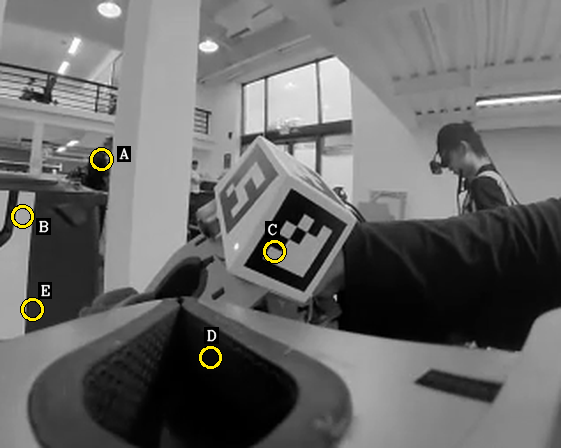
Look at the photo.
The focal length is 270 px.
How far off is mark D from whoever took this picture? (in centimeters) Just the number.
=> 9.3
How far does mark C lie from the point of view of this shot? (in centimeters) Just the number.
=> 15.7
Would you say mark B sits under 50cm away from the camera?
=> Nope.
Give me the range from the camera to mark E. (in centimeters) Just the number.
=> 81.5
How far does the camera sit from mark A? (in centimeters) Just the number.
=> 261.4
